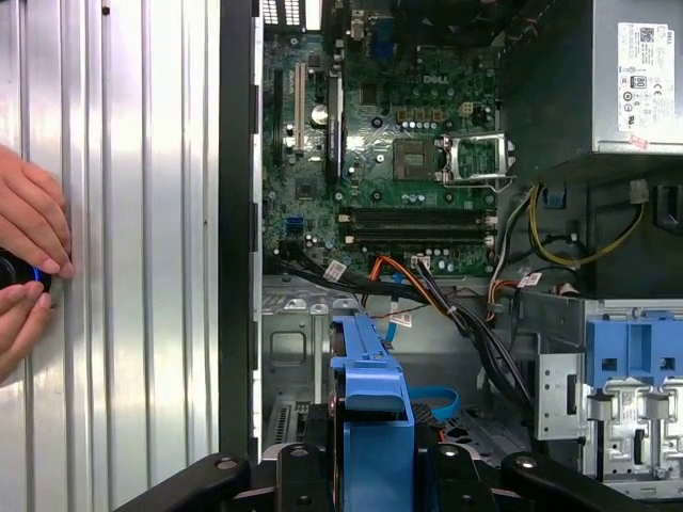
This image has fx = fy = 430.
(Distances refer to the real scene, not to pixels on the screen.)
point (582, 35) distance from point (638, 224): 17.3 centimetres.
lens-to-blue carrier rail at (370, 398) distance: 12.8 centimetres.
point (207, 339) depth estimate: 43.6 centimetres.
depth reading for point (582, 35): 31.0 centimetres.
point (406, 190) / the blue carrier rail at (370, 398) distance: 32.9 centimetres.
